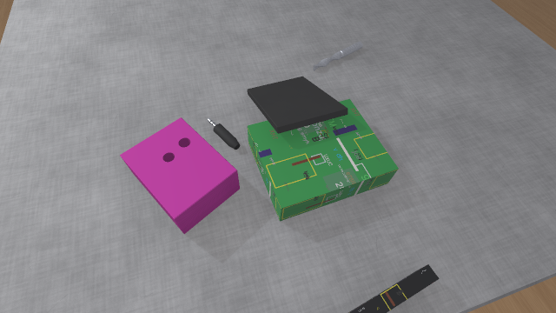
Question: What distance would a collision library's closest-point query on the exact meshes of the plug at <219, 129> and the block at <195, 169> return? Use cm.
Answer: 2.0

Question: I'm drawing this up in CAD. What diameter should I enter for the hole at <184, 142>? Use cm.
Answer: 0.9

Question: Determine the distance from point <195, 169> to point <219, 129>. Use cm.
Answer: 6.1

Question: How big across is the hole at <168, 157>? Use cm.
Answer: 0.9

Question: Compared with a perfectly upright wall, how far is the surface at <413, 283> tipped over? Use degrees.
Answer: 90

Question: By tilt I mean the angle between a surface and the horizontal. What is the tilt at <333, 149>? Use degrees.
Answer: 0

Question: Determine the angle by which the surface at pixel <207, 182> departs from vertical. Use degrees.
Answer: 90

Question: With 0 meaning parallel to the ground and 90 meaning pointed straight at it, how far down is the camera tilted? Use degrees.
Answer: 56

